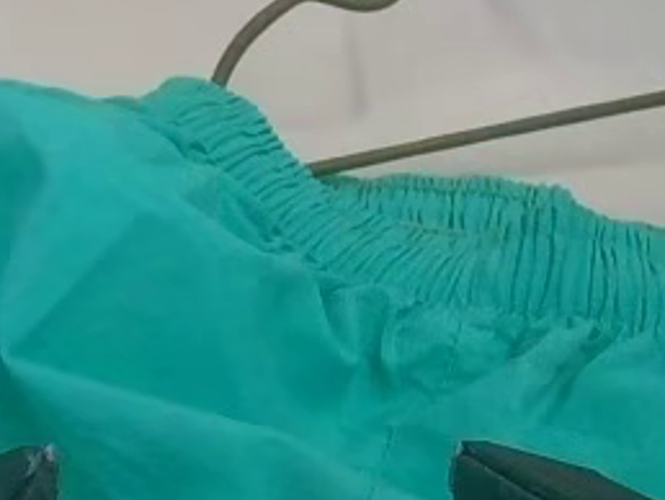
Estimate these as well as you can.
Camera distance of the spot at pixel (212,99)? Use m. Roughly 0.230 m from the viewpoint.
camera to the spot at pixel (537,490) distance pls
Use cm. Close to 8.7 cm.
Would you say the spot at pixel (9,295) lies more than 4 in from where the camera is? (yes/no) Yes.
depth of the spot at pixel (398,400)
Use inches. Depth: 7.3 in.
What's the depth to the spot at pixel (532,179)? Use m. It's about 0.283 m away.
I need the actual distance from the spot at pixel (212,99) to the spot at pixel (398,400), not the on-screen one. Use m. About 0.084 m apart.
